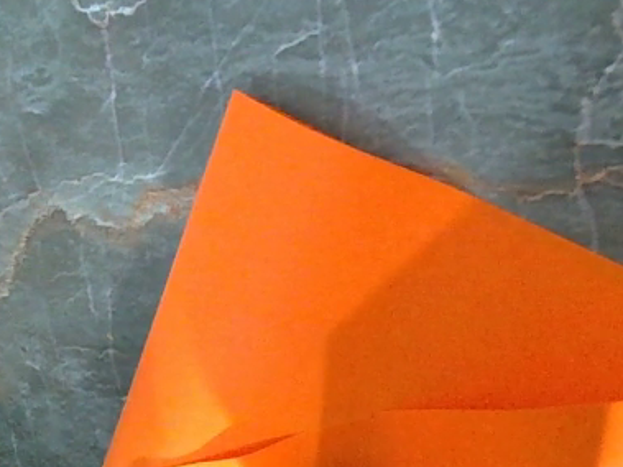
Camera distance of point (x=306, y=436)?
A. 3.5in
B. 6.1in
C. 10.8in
A.
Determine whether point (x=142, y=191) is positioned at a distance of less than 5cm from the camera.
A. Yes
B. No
B.
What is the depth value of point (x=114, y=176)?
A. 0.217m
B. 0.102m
B.
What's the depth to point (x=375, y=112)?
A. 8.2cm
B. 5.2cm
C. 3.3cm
A.
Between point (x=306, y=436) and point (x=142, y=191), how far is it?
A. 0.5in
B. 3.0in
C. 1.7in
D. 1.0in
C.
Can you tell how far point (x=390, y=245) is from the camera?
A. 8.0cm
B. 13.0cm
A.
